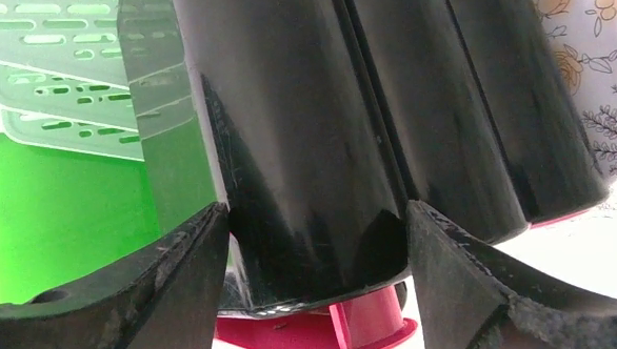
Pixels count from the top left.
How far does the point at (134, 211) lie from the point of view of this shot? Tell me briefly.
I'd estimate 20.0 inches.
Please determine whether the point at (53, 193) is closer to the camera than the point at (179, 304).
no
How far into the scene is the point at (91, 103), counting from the camera? Tell me briefly.
Its depth is about 15.5 inches.
What's the additional depth of the point at (471, 22) compared with the point at (359, 291)? Tell me briefly.
1.7 inches, approximately.
Between the point at (134, 211) and the point at (91, 103), how far is it? Tell me briefly.
About 6.0 inches.
Camera-to-point at (573, 150) range? Tell me briefly.
Looks like 7.5 inches.
So how far is the point at (179, 304) from the point at (471, 22)? Tell me briefly.
They're about 6.0 inches apart.
